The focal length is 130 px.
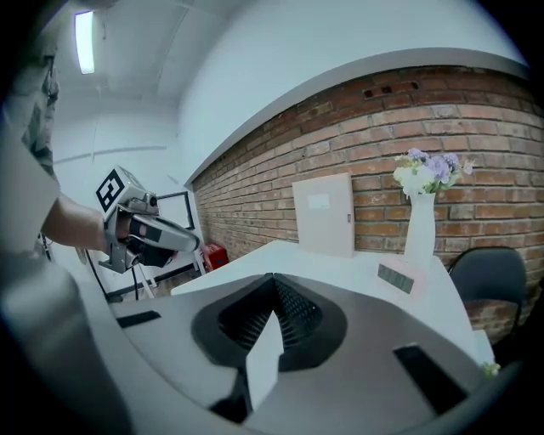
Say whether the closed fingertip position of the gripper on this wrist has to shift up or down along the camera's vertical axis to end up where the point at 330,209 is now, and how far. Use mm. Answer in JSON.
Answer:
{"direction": "up", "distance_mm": 66}

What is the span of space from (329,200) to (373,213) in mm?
187

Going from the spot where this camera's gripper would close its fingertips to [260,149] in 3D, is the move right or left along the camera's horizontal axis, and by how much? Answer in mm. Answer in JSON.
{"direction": "left", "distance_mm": 73}

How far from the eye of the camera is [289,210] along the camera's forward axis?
2.310ft

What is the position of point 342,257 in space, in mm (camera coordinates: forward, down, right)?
(470, 179, 282)

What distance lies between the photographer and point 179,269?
6.007 feet

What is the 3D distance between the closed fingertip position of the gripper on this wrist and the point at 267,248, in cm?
61.3

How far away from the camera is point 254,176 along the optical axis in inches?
33.33

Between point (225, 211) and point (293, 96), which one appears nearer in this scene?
point (293, 96)

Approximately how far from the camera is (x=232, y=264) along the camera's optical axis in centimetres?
56.2

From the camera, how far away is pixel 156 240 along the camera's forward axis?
0.14 meters

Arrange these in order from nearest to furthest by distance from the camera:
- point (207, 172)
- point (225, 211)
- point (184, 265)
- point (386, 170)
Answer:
point (386, 170) → point (225, 211) → point (207, 172) → point (184, 265)

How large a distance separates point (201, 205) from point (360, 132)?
1.95 m

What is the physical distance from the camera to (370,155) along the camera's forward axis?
39.4 cm

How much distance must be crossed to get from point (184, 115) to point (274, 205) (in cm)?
216.2

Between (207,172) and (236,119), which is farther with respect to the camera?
(207,172)

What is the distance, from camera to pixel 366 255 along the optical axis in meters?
0.44

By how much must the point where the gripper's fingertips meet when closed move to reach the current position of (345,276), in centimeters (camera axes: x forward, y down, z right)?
(25.2, 15.3, 23.9)

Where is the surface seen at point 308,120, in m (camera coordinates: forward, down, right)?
(0.523, -0.438, 0.165)

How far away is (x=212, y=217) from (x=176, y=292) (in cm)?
125.6

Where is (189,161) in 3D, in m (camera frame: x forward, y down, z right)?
(1.444, -0.675, -1.096)

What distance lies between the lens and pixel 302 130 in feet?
1.83

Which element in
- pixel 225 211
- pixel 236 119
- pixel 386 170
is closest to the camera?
pixel 386 170

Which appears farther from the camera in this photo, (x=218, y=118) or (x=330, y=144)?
(x=218, y=118)

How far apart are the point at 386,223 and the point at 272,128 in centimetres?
73.5

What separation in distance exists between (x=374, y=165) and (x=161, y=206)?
190.5 cm

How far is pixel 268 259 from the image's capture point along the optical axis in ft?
1.88
